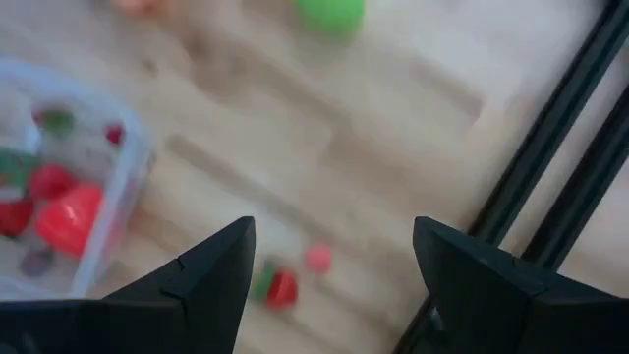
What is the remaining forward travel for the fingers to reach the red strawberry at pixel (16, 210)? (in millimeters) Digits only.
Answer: 151
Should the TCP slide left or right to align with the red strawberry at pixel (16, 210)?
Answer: left
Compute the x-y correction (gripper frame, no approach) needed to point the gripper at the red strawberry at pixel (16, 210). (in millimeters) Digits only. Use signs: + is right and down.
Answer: (-269, 69)
